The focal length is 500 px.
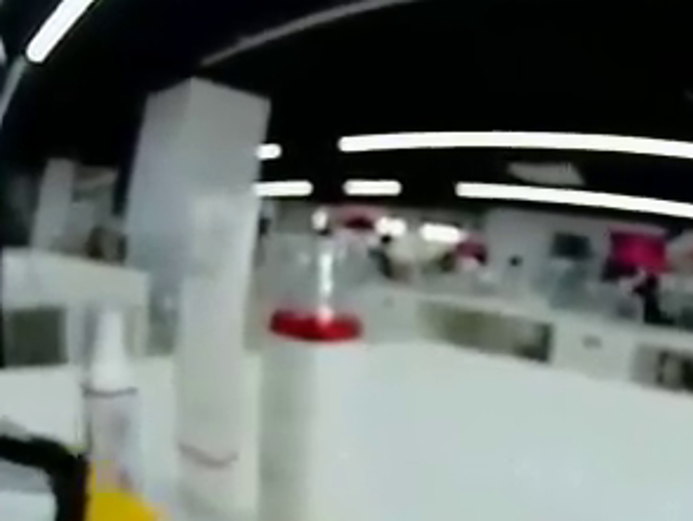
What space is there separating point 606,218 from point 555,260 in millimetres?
660

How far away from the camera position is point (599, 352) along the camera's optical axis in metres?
1.990

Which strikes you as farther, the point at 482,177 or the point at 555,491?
the point at 482,177

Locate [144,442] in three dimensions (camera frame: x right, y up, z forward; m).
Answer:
(-0.178, -0.145, 0.384)

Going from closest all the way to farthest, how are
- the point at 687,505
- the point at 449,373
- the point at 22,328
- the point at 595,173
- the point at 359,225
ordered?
the point at 687,505
the point at 449,373
the point at 22,328
the point at 595,173
the point at 359,225

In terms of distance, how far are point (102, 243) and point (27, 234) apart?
882 mm

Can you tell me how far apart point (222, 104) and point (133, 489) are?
4.457 metres

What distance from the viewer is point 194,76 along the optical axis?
409.4 cm

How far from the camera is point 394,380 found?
71.3cm

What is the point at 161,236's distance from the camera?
4030 mm

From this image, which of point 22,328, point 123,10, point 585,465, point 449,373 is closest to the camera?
point 585,465

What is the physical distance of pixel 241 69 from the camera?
175.69 inches

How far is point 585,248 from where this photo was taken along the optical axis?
4329 mm

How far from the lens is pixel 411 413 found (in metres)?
0.560

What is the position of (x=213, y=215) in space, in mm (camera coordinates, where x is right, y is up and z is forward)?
(-77, 27, 282)

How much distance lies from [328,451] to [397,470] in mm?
187

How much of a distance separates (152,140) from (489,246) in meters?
3.348

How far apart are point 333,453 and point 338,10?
3402mm

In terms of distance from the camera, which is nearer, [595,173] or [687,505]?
[687,505]

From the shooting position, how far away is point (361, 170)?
16.735 feet

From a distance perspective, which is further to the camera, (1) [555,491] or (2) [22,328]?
(2) [22,328]

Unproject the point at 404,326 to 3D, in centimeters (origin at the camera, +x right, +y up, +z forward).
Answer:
(32.5, -37.3, 280.3)

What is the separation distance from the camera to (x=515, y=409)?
2.026 feet
